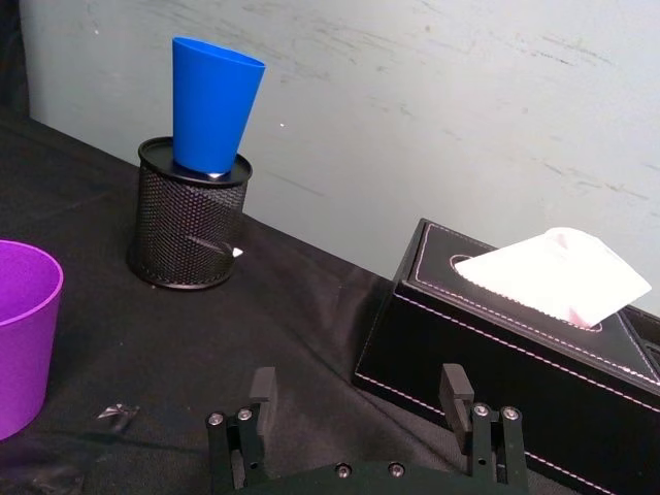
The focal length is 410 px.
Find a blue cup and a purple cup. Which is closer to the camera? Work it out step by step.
Blue cup: pixel (217, 79), depth ≈ 25.9 cm
Purple cup: pixel (31, 273), depth ≈ 19.4 cm
Comparison: 19.4 < 25.9
Answer: purple cup
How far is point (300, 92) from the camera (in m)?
0.668
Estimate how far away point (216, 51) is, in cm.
29.8
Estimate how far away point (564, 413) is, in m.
0.257
